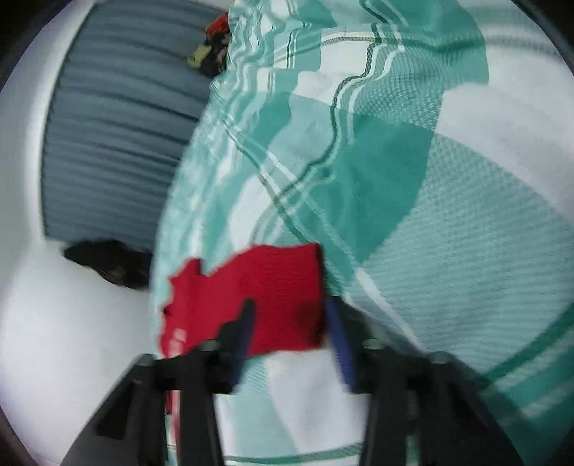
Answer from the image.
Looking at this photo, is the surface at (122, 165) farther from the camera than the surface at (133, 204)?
No.

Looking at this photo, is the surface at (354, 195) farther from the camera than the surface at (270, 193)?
No.

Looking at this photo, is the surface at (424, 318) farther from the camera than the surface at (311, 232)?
No.

